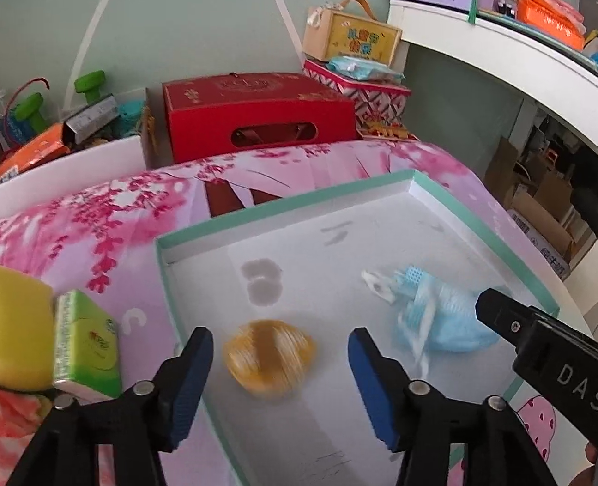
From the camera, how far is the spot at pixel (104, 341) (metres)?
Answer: 0.141 metres
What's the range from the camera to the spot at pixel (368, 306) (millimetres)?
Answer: 208 millimetres
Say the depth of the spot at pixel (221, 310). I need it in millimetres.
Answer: 192 millimetres
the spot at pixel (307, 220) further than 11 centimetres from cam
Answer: yes
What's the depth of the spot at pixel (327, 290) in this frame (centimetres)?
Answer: 21.5 centimetres
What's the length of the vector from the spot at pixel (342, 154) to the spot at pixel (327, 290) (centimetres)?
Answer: 22.9 centimetres
